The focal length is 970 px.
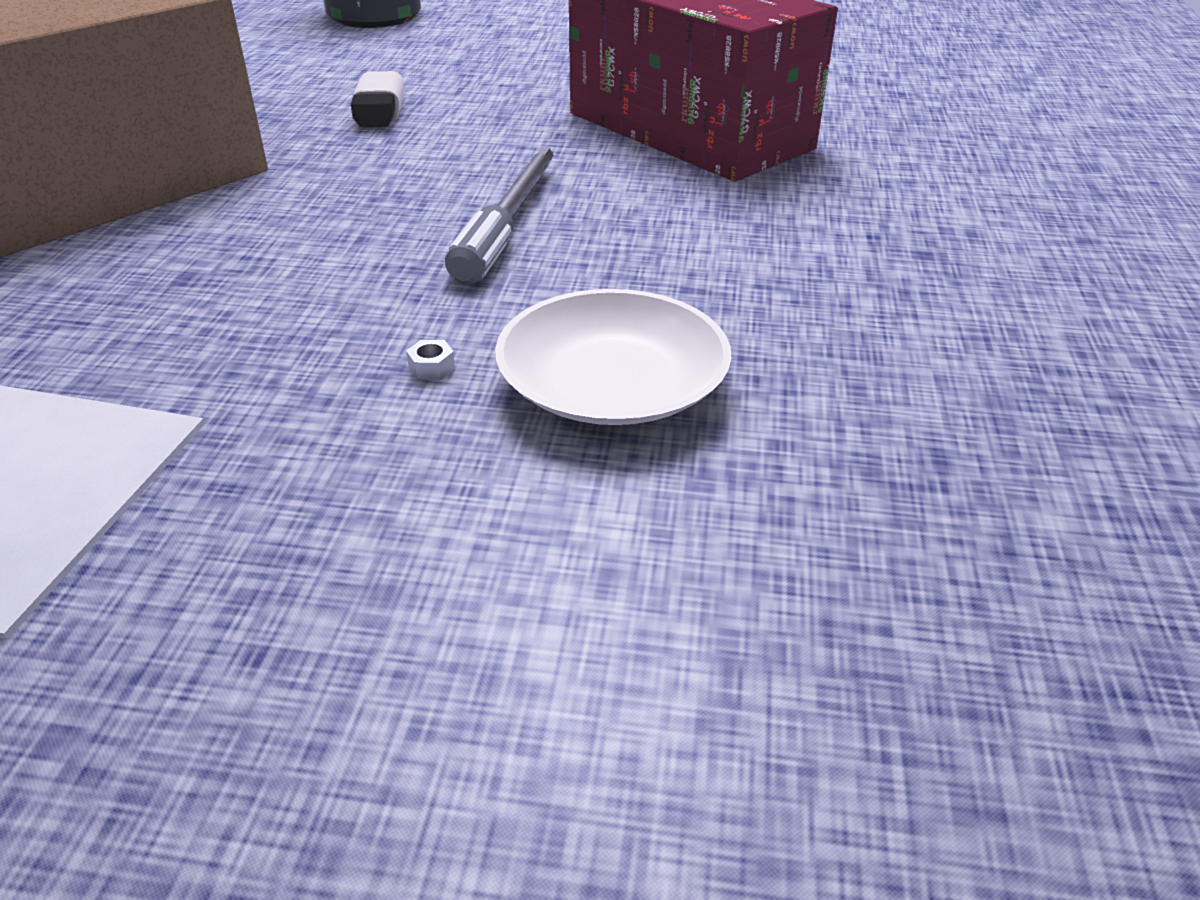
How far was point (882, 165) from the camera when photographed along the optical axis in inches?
21.49

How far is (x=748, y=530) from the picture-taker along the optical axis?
0.314 metres

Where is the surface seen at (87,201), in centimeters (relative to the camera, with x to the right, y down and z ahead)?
(-25.0, -12.1, 47.1)

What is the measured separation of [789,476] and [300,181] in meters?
0.334

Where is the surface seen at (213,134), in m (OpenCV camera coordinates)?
(-0.201, -0.164, 0.502)

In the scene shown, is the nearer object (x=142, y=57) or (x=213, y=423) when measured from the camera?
(x=213, y=423)

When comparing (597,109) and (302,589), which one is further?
(597,109)

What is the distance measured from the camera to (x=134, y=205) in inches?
19.23

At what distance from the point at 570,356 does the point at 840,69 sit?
1.353 feet

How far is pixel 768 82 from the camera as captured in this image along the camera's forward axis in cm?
50.5

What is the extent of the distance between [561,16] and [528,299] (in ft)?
1.466

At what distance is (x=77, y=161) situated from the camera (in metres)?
0.459

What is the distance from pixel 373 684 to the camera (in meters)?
0.265

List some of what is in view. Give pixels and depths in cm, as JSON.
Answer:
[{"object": "screwdriver", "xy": [492, 226], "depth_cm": 44.4}, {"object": "box", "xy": [704, 76], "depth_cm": 51.0}]

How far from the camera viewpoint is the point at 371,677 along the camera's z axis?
267 mm

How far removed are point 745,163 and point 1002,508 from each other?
27.3 cm

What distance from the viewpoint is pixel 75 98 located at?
17.59 inches

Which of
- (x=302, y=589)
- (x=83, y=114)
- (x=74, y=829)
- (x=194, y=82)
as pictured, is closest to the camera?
(x=74, y=829)
